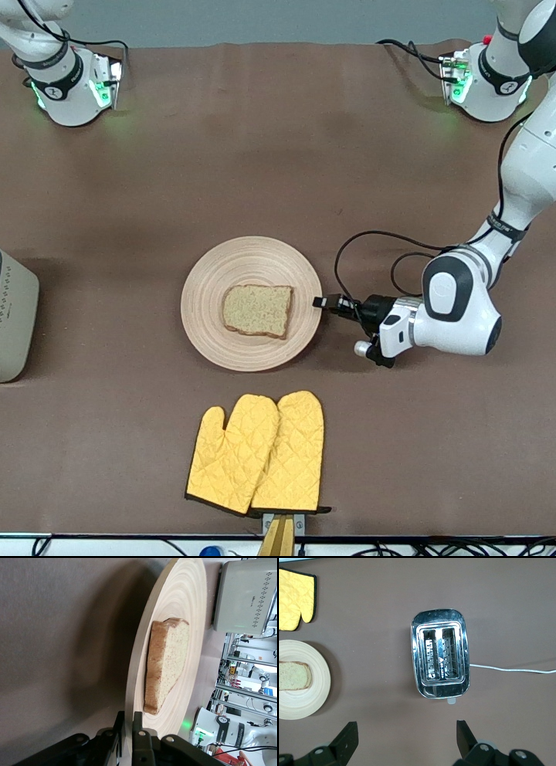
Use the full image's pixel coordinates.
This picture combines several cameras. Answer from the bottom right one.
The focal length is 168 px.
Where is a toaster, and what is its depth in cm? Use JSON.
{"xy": [441, 654], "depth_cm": 46.0}
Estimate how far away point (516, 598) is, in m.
0.619
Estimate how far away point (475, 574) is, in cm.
62.0
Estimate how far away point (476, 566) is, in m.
0.619
